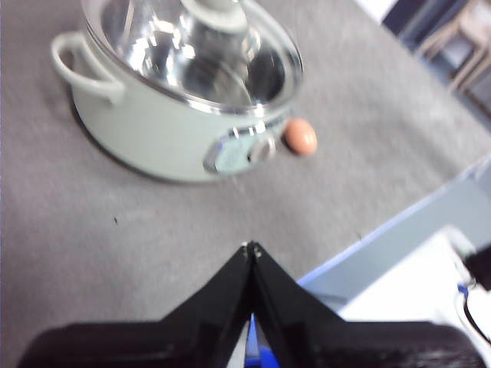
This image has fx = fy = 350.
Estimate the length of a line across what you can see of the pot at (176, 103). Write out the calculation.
Real size ≈ 23.8 cm
Opposite edges: (72, 90), (296, 90)
Size in pixels = 296 - 72 = 224 px
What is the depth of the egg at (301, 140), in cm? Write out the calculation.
Real size ≈ 5.3 cm
Opposite edges: (301, 119), (301, 154)
Size in pixels = 154 - 119 = 35 px
Depth = focal length * real size / size in pixels = 350 * 5.3 / 35 = 53.0 cm
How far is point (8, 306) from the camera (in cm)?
28.2
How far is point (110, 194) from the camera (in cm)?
37.2
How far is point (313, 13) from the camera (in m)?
0.86
